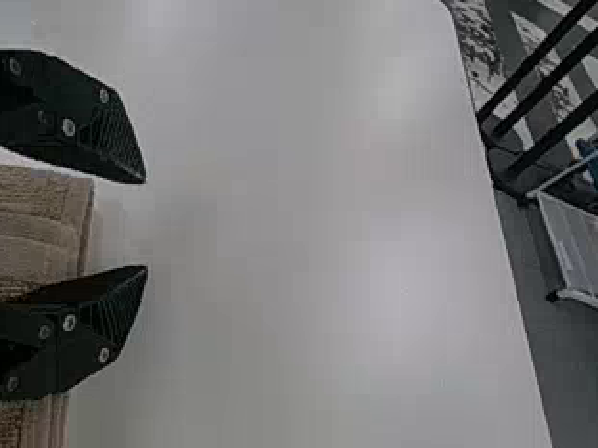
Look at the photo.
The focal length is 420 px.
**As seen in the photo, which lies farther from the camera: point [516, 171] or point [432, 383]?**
Point [516, 171].

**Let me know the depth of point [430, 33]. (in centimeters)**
54.5 cm.

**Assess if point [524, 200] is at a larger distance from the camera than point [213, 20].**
Yes.

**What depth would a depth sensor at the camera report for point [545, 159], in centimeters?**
231.2 cm.

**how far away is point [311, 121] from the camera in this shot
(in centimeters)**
33.8 cm.

